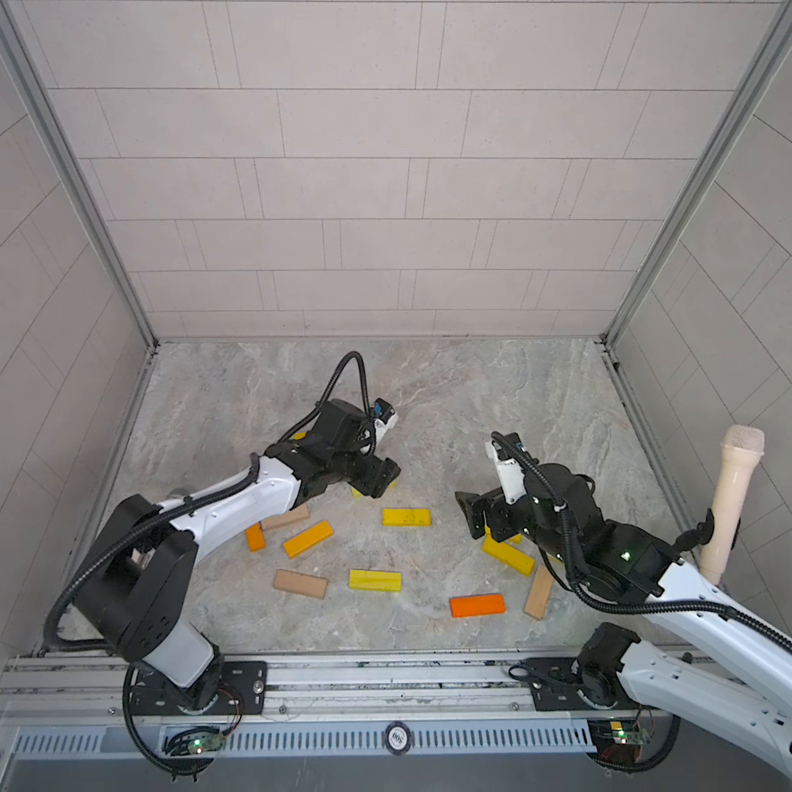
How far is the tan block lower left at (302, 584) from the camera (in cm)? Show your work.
Opposite edges: (274, 579), (329, 589)
Physical span ≈ 9.8 cm
Span in pixels = √((329 - 274)² + (589 - 579)²) = 56 px
Focal length ≈ 490 px
Distance = focal length × physical span / span in pixels = 490 × 9.8 / 56 = 85.8 cm
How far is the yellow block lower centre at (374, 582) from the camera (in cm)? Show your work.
Opposite edges: (347, 582), (402, 582)
Physical span ≈ 9.6 cm
Span in pixels = 402 - 347 = 55 px
Distance = focal length × physical span / span in pixels = 490 × 9.6 / 55 = 85.5 cm
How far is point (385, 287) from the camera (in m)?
1.15
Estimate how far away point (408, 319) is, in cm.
122.2
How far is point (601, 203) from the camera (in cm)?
98.6
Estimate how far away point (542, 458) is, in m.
1.02
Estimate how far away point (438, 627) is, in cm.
80.4
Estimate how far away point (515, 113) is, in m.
0.86
